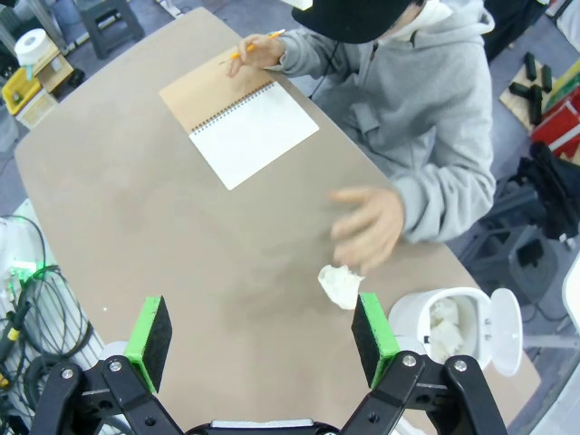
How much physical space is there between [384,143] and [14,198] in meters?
1.98

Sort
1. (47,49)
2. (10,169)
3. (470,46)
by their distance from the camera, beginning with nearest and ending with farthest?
1. (470,46)
2. (47,49)
3. (10,169)

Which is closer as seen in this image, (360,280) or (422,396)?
(422,396)

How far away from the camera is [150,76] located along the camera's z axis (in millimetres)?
634

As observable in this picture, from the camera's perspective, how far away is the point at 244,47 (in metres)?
0.53

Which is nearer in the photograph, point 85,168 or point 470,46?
point 470,46

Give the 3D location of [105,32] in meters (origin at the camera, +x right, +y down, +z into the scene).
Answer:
(-1.223, -1.282, 1.680)

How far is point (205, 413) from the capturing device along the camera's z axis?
1.595 feet

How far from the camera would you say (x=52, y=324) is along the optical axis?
635mm

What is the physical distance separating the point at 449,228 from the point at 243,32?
176.7 centimetres

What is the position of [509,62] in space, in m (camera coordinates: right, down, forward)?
(1.599, -1.177, 1.804)

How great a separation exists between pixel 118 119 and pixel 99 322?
412 mm

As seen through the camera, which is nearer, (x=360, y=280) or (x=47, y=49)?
(x=360, y=280)

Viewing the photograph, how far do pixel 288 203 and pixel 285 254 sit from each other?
89 millimetres

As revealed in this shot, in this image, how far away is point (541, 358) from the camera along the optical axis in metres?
1.34

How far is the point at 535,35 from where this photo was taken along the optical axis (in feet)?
6.30

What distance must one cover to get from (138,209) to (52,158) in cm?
27.3

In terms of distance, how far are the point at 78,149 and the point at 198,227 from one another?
33.6 centimetres

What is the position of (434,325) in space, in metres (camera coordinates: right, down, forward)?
(0.231, 0.161, 0.475)

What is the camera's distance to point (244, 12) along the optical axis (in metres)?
1.77

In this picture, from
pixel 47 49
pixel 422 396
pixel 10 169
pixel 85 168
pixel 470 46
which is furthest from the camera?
pixel 10 169

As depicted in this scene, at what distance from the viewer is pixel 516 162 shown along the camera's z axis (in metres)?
1.62

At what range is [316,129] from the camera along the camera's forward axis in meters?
0.61
